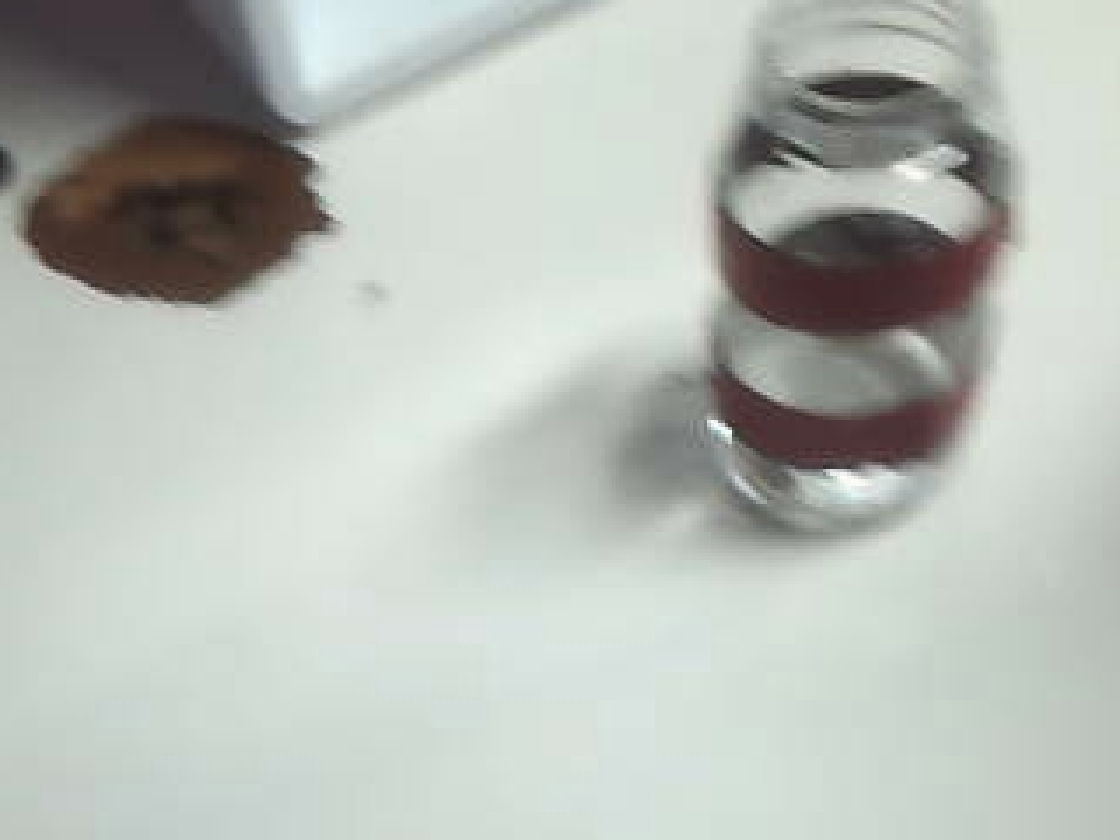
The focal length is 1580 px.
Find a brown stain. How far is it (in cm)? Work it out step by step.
Position in the image: (183, 208)
Edges: (69, 275), (291, 148)
Span in pixels = √((291 − 69)² + (275 − 148)²) = 256 px
Real span ≈ 8.4 cm
Distance = focal length × real span / span in pixels = 1580 × 8.4 / 256 = 51.8 cm
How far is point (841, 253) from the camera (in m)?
0.324
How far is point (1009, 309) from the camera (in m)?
0.435
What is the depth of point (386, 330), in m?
0.470
